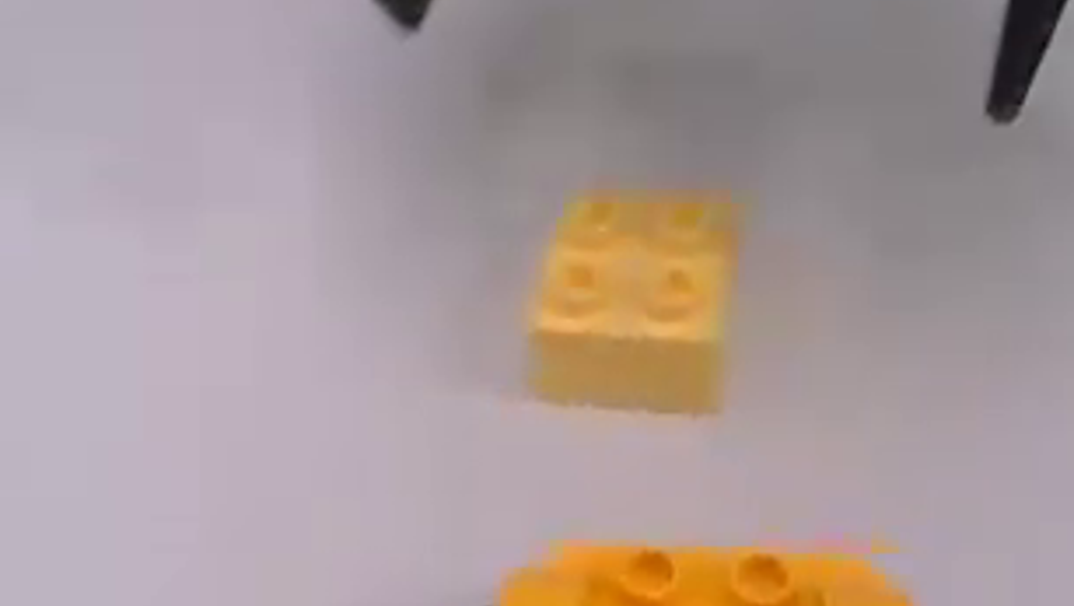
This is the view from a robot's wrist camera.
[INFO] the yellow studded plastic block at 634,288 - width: 3 cm.
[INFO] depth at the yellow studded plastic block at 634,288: 24 cm.
